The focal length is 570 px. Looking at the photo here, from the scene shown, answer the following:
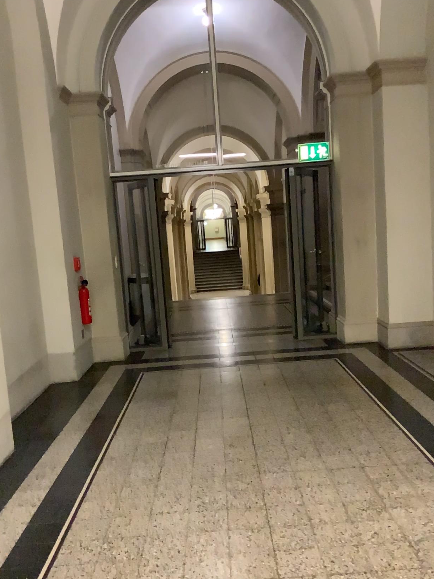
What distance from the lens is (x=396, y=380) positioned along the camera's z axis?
194 inches

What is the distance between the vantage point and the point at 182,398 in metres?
4.86

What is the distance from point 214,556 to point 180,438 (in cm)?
146

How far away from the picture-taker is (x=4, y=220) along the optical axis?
4902mm

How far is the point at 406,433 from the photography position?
372 centimetres

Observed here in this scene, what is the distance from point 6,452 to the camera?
12.6 feet

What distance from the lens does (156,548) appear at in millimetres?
2619

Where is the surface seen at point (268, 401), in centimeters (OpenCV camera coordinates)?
(42, 92, 466)

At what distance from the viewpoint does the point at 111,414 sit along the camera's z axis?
4.57 m

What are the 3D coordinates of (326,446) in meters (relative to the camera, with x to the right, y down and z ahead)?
(0.71, 1.01, 3.64)

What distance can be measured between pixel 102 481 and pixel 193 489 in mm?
571

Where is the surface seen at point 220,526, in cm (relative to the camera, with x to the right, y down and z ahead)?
(2, 117, 278)

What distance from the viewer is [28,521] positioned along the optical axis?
9.67ft

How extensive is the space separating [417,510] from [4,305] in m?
3.46

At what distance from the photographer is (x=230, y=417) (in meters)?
4.33

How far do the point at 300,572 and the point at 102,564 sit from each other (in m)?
0.87
